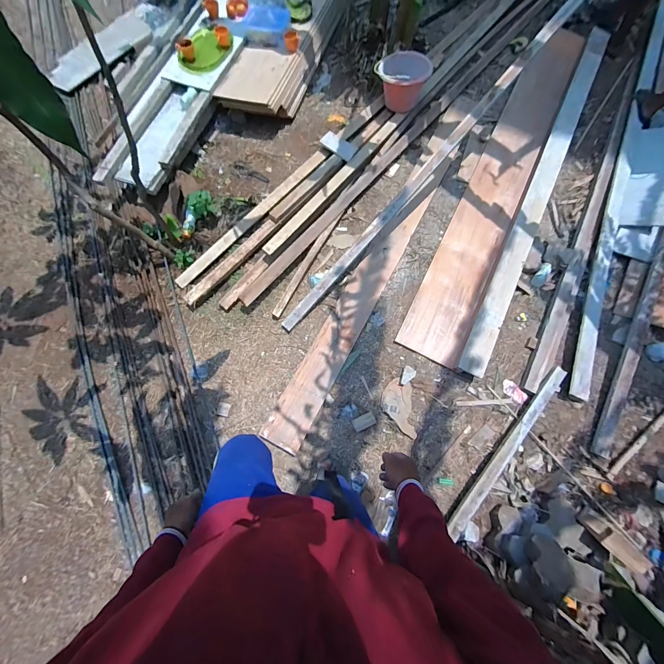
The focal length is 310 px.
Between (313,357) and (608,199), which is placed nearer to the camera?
(313,357)

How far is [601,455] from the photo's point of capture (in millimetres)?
1309

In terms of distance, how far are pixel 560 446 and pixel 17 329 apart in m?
2.628

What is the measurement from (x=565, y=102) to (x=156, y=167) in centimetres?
240.7

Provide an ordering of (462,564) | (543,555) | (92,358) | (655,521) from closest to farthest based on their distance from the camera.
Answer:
1. (462,564)
2. (543,555)
3. (655,521)
4. (92,358)

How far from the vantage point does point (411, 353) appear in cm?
149.1

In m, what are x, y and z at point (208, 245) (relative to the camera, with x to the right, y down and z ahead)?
(-0.666, -0.467, 1.663)

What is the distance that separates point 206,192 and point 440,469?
5.981 feet

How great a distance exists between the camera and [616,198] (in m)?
1.707

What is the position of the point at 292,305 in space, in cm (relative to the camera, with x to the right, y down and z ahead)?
(-20.6, -13.6, 161.1)

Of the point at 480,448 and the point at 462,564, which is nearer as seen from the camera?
the point at 462,564

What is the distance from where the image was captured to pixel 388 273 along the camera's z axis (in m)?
1.625

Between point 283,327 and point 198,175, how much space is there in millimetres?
1059

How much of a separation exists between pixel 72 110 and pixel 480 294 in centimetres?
273.9

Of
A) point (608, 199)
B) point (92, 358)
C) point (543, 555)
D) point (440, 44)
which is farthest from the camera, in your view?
point (440, 44)

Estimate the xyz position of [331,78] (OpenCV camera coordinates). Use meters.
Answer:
(-0.004, -1.627, 1.974)

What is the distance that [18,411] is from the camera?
1.434 m

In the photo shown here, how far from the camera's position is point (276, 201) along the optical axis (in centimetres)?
167.7

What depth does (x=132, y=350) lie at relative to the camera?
1504 millimetres

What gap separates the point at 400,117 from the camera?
185.0cm

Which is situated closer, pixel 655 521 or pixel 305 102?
pixel 655 521

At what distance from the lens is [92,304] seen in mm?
1580

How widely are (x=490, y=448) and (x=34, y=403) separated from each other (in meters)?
2.098
